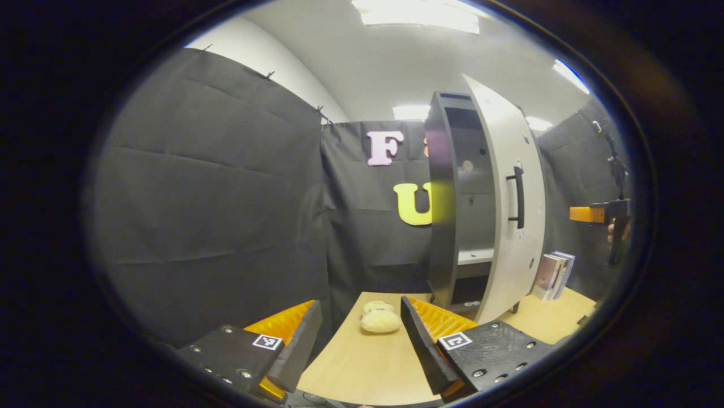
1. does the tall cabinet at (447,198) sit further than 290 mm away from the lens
Yes
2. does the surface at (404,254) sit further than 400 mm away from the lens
Yes
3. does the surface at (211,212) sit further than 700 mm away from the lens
No
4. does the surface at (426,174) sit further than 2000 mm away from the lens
No
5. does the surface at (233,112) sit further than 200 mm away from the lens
Yes
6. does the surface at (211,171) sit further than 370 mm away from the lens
Yes
